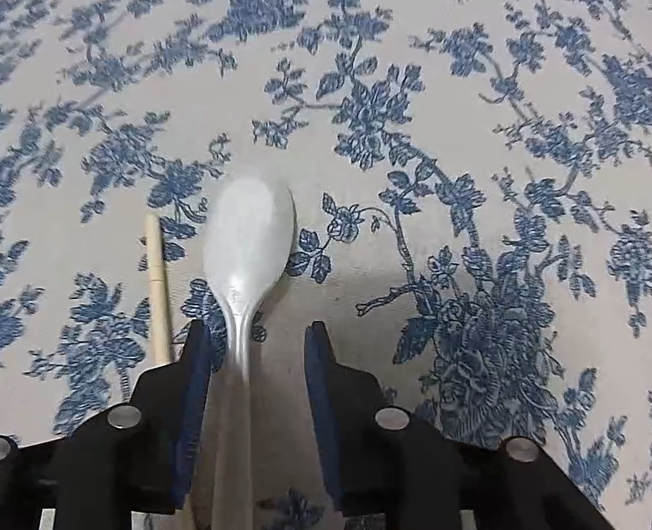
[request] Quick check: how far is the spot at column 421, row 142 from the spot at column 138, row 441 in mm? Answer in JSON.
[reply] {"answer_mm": 152}
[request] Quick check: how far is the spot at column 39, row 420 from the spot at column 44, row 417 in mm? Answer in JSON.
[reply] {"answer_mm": 2}
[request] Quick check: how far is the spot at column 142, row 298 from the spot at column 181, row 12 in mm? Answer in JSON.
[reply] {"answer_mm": 174}
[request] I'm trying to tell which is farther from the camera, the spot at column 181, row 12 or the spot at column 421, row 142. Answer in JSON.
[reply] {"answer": "spot at column 181, row 12"}
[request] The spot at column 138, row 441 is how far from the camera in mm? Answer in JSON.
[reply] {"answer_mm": 71}
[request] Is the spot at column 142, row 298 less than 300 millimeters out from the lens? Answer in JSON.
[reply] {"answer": true}
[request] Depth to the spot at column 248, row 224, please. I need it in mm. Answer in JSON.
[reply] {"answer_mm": 141}
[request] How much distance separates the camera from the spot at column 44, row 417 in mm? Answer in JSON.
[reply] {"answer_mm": 122}
